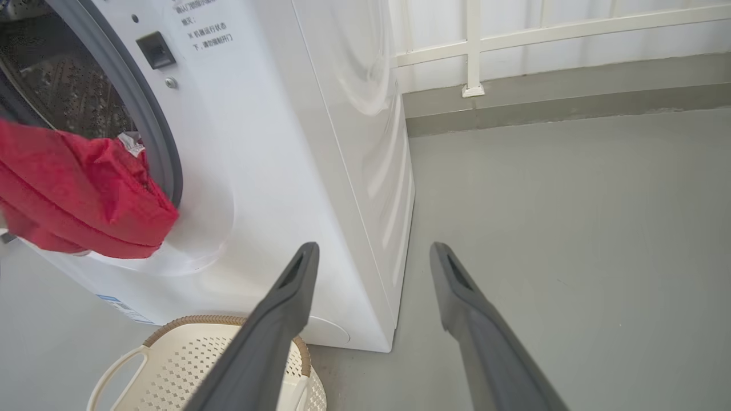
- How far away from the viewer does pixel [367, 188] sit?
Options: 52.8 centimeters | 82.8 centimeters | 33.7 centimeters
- 33.7 centimeters
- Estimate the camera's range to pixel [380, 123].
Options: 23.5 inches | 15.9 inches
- 15.9 inches
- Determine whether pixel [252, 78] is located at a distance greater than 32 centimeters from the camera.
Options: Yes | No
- No
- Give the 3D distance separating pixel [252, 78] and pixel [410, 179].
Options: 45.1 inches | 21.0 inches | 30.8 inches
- 21.0 inches
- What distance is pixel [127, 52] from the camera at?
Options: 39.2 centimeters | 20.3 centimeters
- 20.3 centimeters
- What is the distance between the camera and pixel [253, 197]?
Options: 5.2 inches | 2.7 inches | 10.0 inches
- 10.0 inches
